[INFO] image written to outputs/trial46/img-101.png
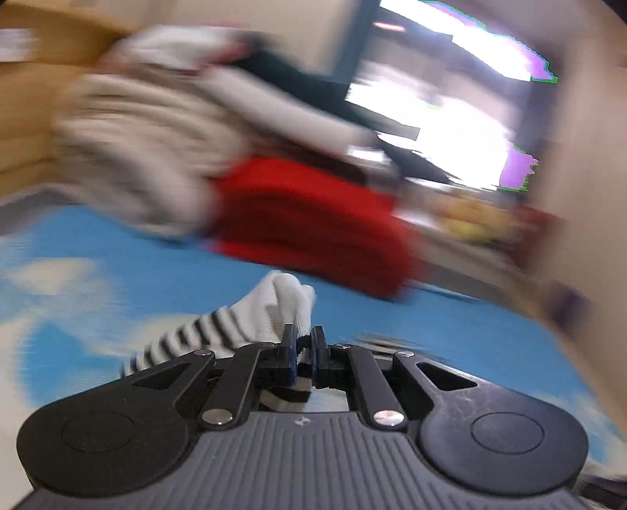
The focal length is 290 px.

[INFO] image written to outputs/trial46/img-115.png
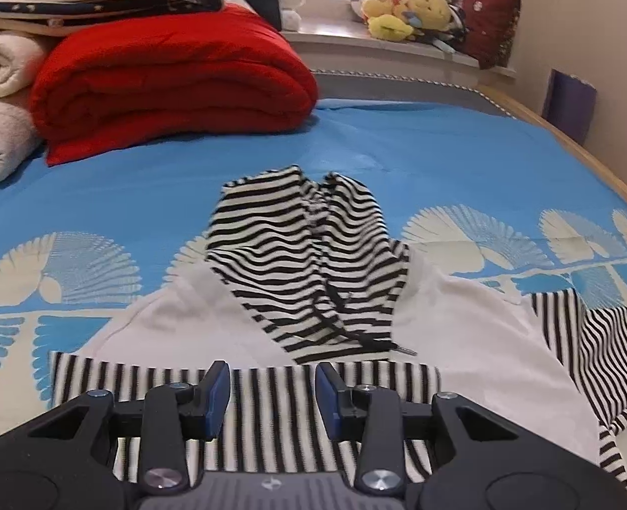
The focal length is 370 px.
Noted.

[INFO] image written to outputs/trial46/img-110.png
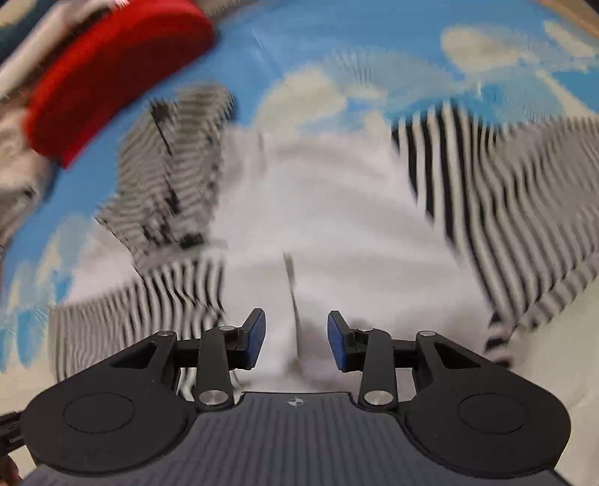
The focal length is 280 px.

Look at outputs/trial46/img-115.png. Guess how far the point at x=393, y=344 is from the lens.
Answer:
Around 36.2 centimetres.
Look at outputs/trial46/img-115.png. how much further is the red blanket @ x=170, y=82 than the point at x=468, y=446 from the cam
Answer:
Around 50.8 centimetres.
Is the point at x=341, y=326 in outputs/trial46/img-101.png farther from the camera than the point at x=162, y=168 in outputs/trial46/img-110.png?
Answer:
Yep.
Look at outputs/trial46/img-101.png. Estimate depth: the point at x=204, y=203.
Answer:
Around 67.0 centimetres.
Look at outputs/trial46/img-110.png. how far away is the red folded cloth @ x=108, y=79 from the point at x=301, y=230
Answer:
Around 64.0 centimetres.
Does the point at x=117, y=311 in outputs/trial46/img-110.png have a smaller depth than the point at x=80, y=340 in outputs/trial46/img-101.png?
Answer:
Yep.
